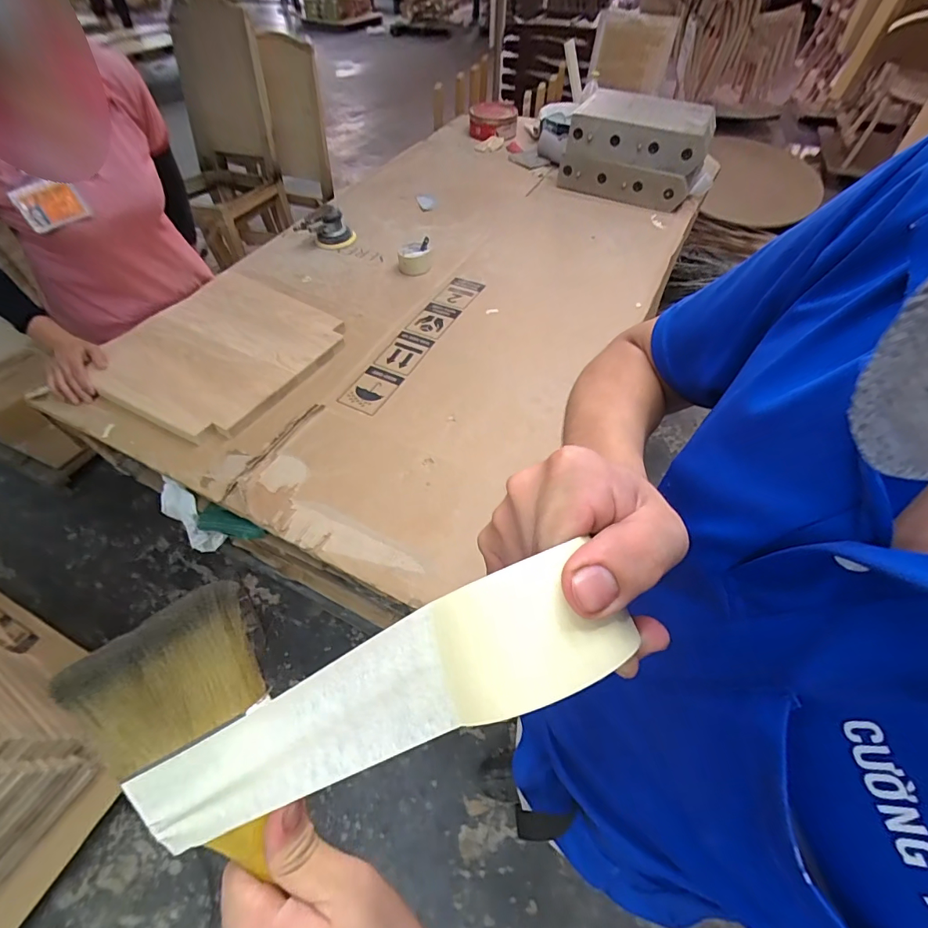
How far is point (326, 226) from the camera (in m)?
1.209
